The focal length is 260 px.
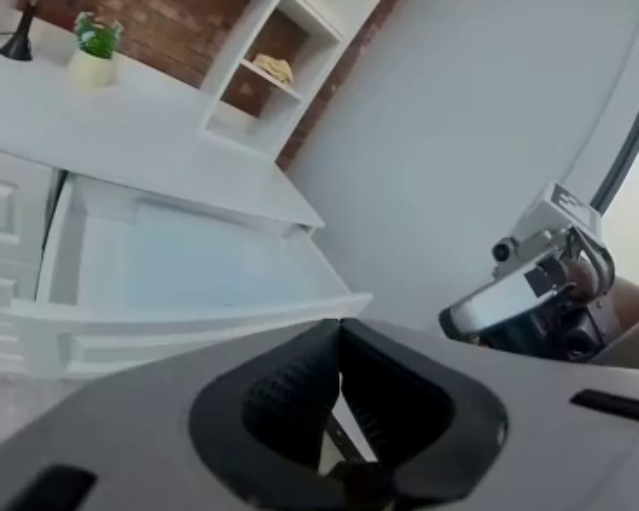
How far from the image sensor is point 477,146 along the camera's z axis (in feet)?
2.381

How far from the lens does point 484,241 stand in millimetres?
737

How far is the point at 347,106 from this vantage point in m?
1.081

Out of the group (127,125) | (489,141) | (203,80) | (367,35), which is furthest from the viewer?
(367,35)

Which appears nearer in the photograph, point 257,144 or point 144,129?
point 144,129

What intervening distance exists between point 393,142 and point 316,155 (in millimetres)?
417

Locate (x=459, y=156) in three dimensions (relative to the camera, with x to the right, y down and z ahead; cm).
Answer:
(47.9, -31.9, 76.8)

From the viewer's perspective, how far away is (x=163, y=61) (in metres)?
0.686

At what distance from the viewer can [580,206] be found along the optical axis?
0.583 ft

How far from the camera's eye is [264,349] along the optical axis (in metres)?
0.088

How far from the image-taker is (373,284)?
100.1 centimetres

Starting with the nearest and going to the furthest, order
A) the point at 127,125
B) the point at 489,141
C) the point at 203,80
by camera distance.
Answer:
the point at 127,125 → the point at 489,141 → the point at 203,80

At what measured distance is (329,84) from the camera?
1079 millimetres

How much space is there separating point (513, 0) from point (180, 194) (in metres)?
1.314

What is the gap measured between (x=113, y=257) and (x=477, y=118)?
104.9cm

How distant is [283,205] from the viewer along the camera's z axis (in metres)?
0.681

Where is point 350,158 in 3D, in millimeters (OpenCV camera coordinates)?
(134, -418, 1069)

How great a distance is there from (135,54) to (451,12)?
126.6 centimetres

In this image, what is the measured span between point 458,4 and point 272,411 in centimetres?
137.9

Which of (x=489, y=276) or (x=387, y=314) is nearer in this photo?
(x=489, y=276)

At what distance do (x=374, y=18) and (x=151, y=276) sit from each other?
1379 millimetres

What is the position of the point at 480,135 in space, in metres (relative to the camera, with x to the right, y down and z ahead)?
(0.542, -0.378, 0.713)

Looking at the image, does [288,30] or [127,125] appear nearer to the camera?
[127,125]
